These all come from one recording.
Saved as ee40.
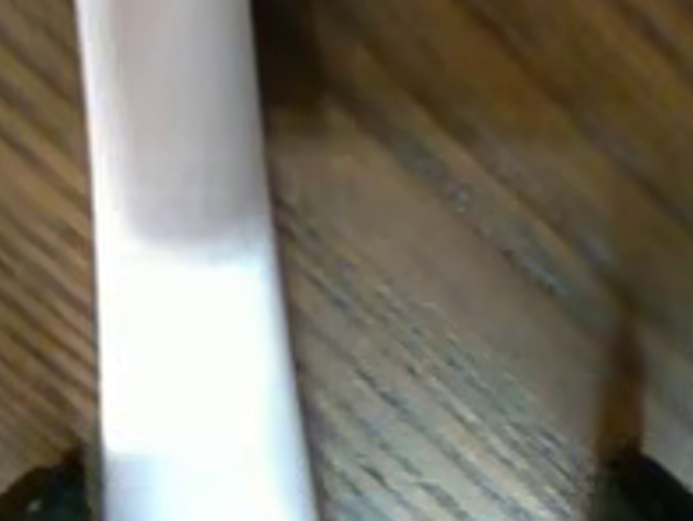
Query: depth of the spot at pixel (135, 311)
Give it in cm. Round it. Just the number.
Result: 9
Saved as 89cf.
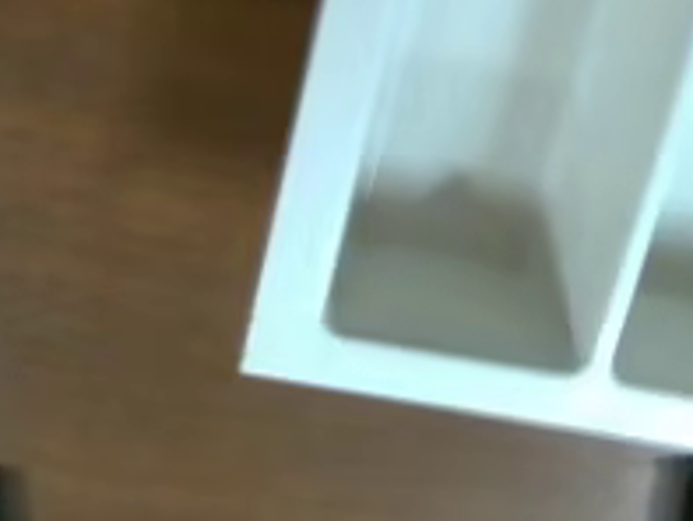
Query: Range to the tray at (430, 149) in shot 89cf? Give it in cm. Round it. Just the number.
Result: 33
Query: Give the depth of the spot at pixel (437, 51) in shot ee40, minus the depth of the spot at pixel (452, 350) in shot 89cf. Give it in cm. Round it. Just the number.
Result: -22
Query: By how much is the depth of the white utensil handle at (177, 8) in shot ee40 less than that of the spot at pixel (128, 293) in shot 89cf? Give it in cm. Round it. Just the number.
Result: 26
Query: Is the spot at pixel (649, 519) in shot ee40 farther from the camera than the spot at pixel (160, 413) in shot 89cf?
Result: no
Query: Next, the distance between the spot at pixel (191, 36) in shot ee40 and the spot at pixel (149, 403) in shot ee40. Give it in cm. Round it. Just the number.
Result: 3
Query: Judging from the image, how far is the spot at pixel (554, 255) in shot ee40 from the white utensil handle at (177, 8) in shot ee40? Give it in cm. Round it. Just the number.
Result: 3
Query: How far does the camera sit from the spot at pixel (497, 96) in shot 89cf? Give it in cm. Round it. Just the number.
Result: 33
